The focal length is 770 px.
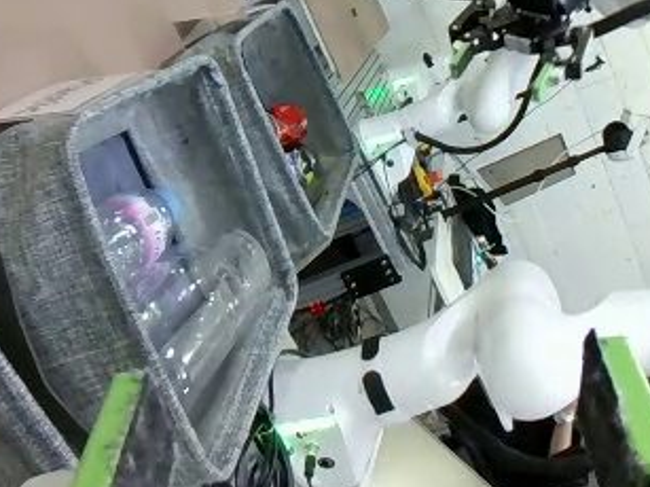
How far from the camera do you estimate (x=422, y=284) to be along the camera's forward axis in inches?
92.01

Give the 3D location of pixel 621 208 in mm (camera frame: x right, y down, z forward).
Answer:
(1465, -154, 3613)

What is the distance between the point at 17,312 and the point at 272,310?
27.9 centimetres

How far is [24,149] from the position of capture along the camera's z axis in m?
0.367

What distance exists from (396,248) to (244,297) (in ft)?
5.114

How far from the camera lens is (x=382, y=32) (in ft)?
9.284

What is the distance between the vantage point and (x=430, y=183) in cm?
248.1

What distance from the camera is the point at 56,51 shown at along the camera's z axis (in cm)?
56.8

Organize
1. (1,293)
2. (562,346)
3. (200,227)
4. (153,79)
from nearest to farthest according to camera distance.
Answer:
(1,293), (153,79), (200,227), (562,346)

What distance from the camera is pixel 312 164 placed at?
3.256 ft

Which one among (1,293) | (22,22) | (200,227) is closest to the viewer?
(1,293)

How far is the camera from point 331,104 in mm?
979

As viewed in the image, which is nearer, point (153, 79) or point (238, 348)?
point (153, 79)

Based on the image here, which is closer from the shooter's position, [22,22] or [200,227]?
[22,22]

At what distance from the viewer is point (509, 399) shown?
0.848 meters

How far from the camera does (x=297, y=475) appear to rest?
956 mm

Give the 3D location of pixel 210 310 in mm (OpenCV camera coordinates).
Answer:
(-92, 55, 617)

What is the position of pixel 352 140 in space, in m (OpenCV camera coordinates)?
(0.036, -0.133, 0.995)

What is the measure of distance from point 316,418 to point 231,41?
0.482 metres

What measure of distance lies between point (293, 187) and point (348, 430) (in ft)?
1.239

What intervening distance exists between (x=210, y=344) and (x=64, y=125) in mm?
242

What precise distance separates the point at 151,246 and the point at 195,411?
4.53 inches

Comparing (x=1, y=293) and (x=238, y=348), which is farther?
(x=238, y=348)
